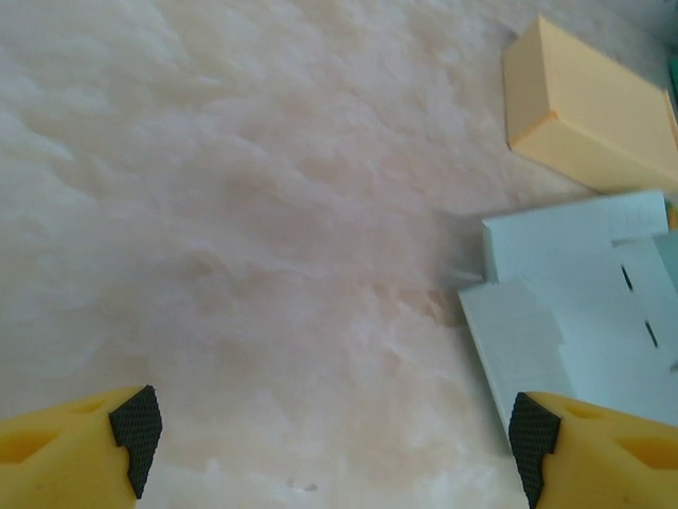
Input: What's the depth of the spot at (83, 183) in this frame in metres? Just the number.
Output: 0.183
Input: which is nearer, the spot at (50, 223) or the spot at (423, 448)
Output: spot at (50, 223)
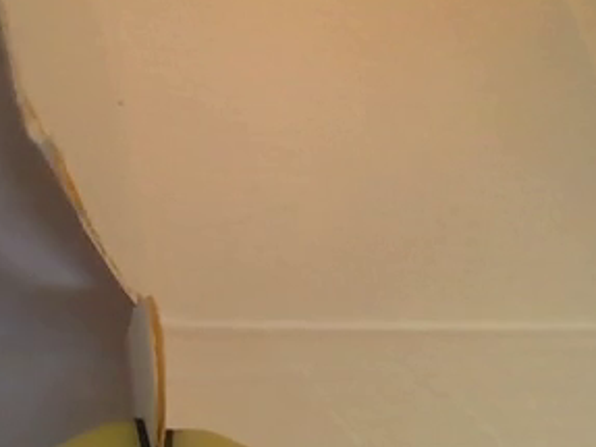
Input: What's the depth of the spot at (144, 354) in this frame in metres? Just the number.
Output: 0.122
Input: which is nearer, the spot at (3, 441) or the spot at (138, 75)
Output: spot at (3, 441)
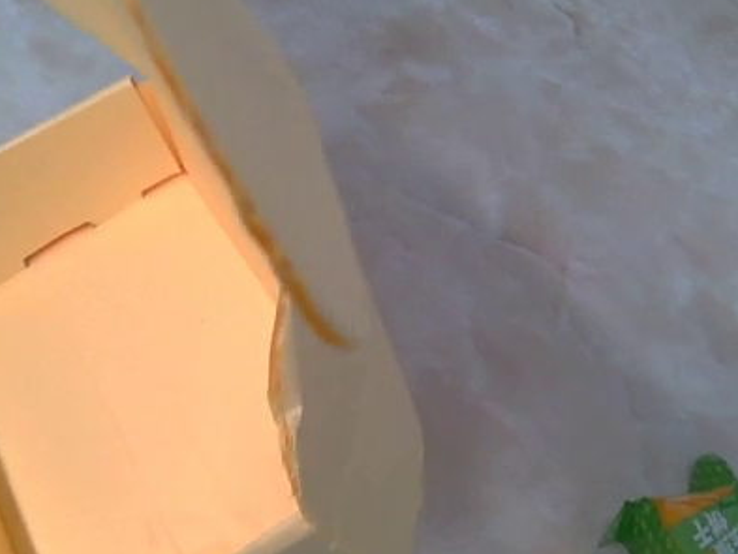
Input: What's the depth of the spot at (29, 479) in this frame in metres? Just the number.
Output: 0.216
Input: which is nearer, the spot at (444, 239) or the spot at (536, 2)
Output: spot at (444, 239)
